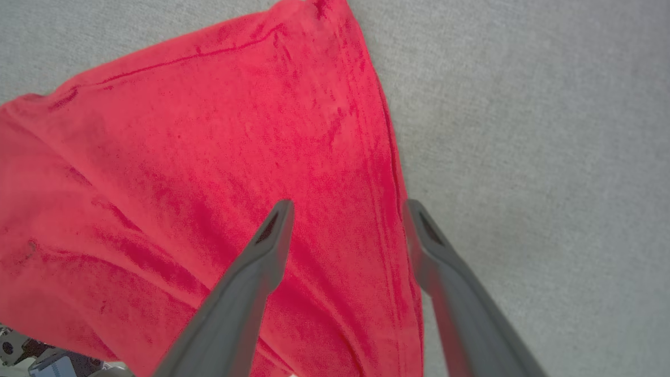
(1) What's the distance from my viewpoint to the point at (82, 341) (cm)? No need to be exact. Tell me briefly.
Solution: The point at (82, 341) sits about 21 cm away.
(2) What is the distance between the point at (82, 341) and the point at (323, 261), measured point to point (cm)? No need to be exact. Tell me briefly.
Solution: 20 cm or so.
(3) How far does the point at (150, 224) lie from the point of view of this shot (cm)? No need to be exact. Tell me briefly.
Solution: Around 19 cm.
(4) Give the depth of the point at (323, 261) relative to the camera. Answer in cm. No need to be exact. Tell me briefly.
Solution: The point at (323, 261) sits about 20 cm away.
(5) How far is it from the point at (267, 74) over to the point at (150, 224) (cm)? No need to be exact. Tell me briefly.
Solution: My estimate is 13 cm.
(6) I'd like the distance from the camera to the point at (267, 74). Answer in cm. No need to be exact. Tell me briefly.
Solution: About 19 cm.
